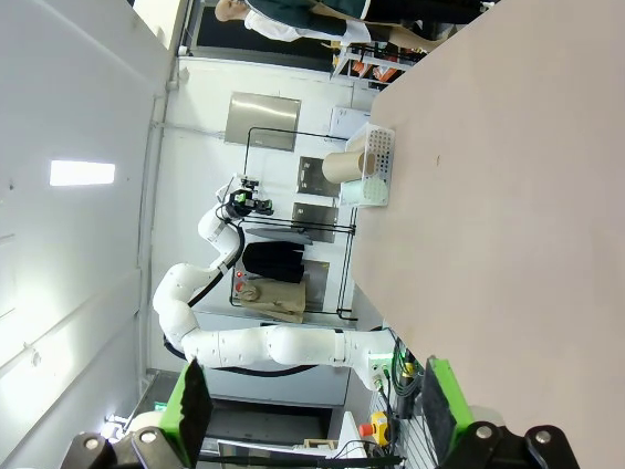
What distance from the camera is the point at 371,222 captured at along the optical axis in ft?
3.67

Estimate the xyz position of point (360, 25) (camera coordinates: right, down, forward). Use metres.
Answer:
(0.284, -1.251, 2.175)

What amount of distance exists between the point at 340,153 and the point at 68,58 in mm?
2015

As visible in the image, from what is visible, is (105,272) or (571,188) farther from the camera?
(105,272)

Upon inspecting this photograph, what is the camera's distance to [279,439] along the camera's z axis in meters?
4.81

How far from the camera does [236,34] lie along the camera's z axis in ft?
13.16

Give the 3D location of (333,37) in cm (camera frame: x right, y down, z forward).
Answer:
(12.8, -120.9, 225.4)

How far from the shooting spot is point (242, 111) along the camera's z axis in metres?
4.06

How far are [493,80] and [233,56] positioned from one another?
159.93 inches

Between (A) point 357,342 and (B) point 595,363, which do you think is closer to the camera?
(B) point 595,363

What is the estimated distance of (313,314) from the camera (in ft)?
14.53

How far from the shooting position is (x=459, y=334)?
54.1 centimetres

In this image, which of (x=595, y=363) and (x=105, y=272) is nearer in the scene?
(x=595, y=363)

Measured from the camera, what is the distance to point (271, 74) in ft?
13.29

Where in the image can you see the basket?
(379, 153)

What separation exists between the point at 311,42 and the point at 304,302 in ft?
9.50

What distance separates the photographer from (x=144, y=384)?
14.533 ft

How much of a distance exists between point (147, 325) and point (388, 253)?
4.15m
